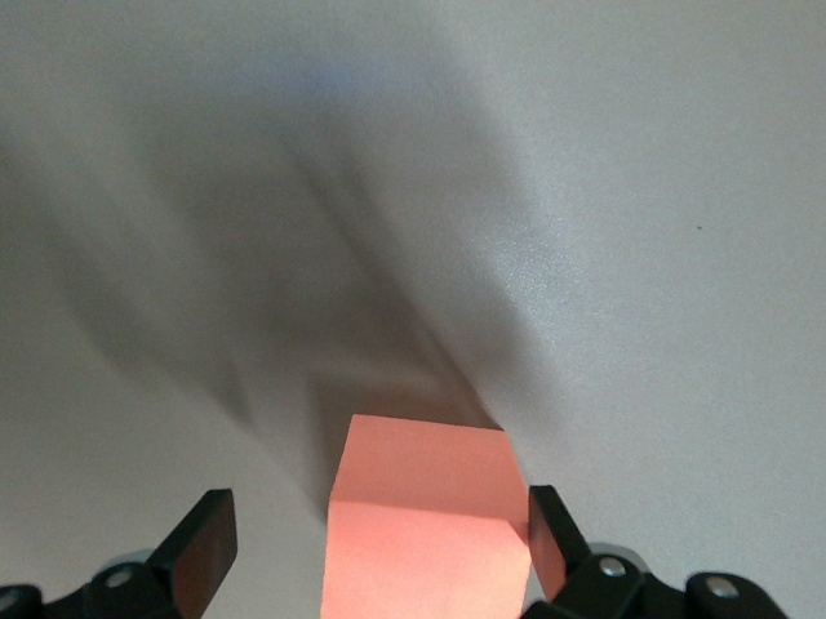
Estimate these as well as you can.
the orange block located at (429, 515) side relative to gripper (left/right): Right.
